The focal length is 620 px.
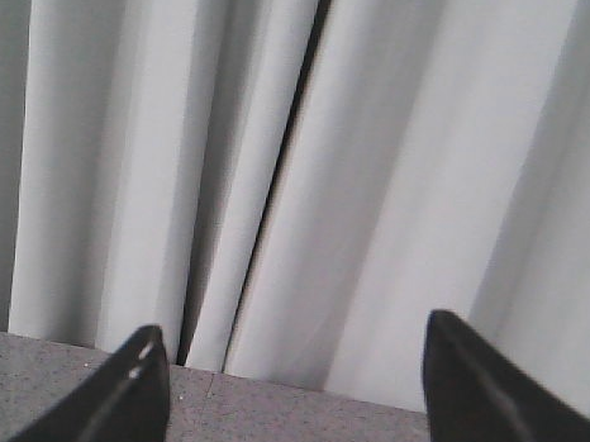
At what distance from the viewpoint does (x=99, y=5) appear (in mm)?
576

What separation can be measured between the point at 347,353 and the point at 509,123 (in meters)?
0.315

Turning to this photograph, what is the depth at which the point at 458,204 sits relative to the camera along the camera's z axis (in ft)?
2.034

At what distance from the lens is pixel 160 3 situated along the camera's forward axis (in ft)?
1.802

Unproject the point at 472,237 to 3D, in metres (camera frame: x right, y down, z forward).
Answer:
(0.176, 0.016, 0.622)

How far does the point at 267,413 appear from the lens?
64.5 centimetres

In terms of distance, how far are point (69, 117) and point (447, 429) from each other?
57.7cm

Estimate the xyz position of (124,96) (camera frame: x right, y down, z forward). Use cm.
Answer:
(-16.9, -12.3, 61.2)

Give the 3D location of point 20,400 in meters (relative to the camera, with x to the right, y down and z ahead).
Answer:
(-0.257, 0.168, 0.596)

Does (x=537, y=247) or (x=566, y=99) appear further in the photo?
(x=537, y=247)

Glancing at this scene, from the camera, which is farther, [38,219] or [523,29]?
[38,219]

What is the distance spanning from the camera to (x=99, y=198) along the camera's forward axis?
2.167 feet

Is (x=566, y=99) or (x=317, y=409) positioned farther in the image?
(x=317, y=409)

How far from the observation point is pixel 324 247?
0.648 meters

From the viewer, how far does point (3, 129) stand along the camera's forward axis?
0.636m

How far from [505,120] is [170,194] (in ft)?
1.066

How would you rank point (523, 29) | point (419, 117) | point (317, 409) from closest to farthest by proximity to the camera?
point (523, 29), point (419, 117), point (317, 409)

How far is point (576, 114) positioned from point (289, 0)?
30.1 centimetres

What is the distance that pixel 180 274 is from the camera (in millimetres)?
651

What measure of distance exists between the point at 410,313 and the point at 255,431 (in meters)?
0.202

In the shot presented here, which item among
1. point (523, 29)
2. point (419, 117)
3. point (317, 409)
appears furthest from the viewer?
point (317, 409)

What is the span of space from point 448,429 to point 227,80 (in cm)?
52.6

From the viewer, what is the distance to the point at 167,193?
1.987ft
